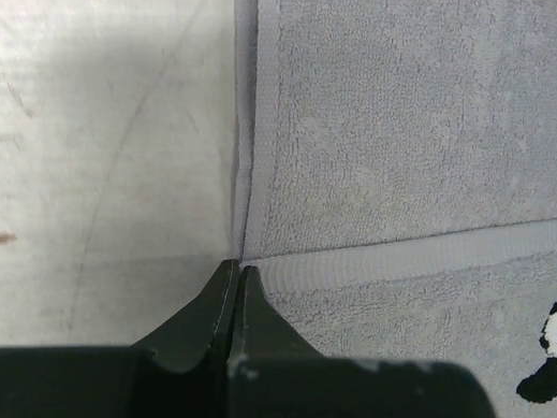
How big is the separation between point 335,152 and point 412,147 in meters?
0.033

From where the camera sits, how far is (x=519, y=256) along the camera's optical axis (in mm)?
201

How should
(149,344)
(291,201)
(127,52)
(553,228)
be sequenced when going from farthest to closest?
(553,228) → (291,201) → (127,52) → (149,344)

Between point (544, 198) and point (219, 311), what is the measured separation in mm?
171

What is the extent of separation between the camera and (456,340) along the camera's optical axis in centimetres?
19.8

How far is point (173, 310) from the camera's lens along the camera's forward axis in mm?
152

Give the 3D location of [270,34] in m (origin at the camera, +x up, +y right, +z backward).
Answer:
(0.056, -0.003, -0.137)

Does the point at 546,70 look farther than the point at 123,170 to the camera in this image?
Yes

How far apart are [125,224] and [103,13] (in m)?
0.064

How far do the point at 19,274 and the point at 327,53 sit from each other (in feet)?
0.409

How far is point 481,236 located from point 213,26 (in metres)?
0.142

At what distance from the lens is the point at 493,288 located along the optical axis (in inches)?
7.84

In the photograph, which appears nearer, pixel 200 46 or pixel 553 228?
pixel 200 46

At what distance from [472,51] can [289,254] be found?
0.104 m

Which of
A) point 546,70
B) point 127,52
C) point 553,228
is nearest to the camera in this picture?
point 127,52

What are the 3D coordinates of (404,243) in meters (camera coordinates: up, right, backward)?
(-0.014, 0.051, -0.176)

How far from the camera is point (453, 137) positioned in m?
0.171

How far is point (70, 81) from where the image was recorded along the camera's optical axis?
0.122 m

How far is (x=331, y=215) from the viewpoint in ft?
0.525

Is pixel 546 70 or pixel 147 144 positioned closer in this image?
pixel 147 144

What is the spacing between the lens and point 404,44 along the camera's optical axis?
6.07 inches

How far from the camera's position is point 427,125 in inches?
6.52

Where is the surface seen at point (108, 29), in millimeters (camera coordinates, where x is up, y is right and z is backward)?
(53, -50, -123)
